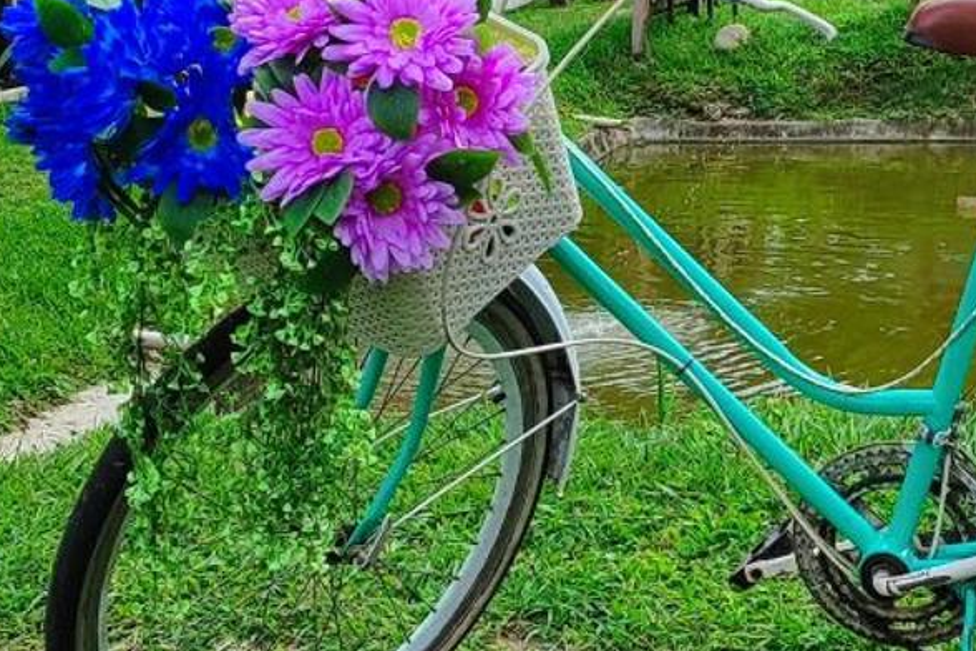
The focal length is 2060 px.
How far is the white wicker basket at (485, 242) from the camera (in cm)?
239.6
